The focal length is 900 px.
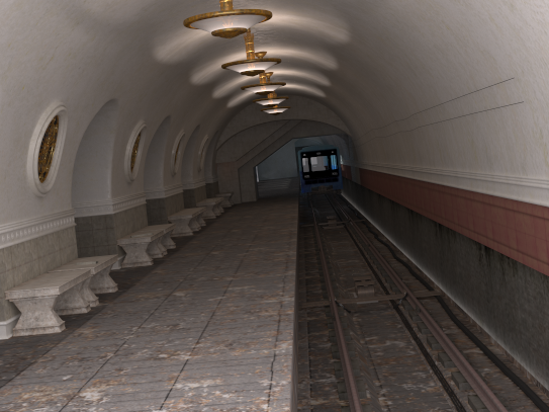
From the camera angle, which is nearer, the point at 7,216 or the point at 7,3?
the point at 7,3

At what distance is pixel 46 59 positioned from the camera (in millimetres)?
9889

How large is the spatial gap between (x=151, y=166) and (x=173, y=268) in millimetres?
7098

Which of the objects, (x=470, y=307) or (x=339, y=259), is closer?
(x=470, y=307)

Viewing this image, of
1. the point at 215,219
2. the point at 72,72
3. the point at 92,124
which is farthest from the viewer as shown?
the point at 215,219

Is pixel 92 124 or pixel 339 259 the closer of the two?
pixel 92 124

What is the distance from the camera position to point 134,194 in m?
17.8

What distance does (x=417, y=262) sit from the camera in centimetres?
1989

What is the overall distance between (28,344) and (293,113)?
25.4m

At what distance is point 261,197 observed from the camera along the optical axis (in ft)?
128

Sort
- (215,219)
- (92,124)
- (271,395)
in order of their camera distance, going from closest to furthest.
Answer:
(271,395)
(92,124)
(215,219)

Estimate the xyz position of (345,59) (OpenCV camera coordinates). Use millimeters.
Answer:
(1396, -2894, 17615)

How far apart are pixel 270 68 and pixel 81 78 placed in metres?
12.1

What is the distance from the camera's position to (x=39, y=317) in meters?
9.88

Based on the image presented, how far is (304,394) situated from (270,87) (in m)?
10.3

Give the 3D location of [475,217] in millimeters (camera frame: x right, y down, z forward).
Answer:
(2650, 142, 11911)

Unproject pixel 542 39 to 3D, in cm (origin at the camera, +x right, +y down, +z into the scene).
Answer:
(208, -129, 695)

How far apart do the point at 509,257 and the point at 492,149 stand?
4.39 feet

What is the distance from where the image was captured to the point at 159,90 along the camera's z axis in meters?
17.1

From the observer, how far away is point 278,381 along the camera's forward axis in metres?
6.78

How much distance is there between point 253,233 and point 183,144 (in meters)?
4.97

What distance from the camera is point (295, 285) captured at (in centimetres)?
1211

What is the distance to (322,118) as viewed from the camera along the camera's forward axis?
33980 mm
